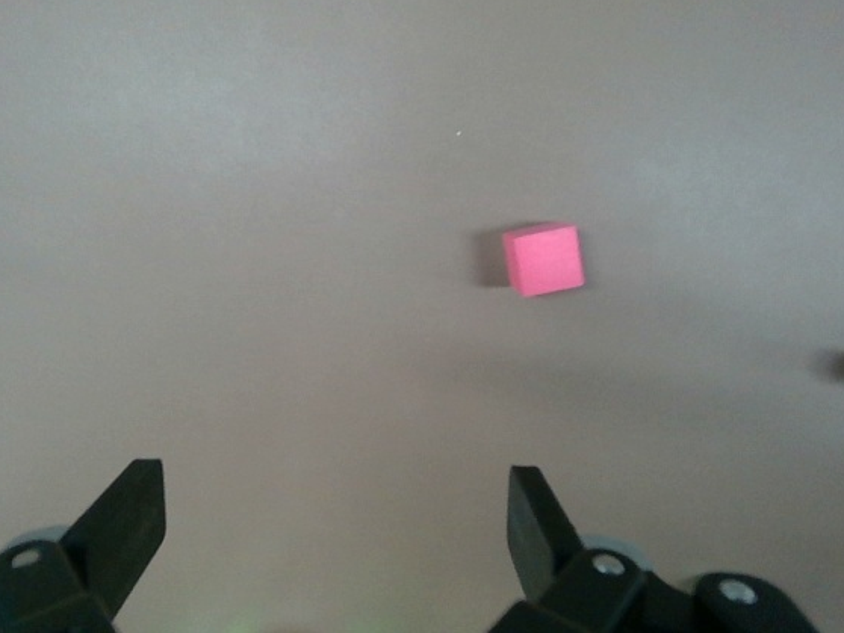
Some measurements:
**Question:** How far is the pink foam cube in front of your fingers, counting only the gripper's forward direction in inches? A rough figure will do. Answer in a sentence.
**Answer:** Projected onto the approach axis, the distance from the fingertips to the pink foam cube comes to 16 in.

**Question:** left or right of the jaws: the pink foam cube
Answer in a sentence.
**Answer:** To bring the tool in line with the pink foam cube, nudge it right.

**Question:** How far should the fingers shift up or down, in the wrist frame, to be in line with the pink foam cube in inches? A rough figure will do. Answer in a sentence.
**Answer:** In the wrist camera image, the vertical offset of the pink foam cube from the gripper's pointing line is 2 in up.

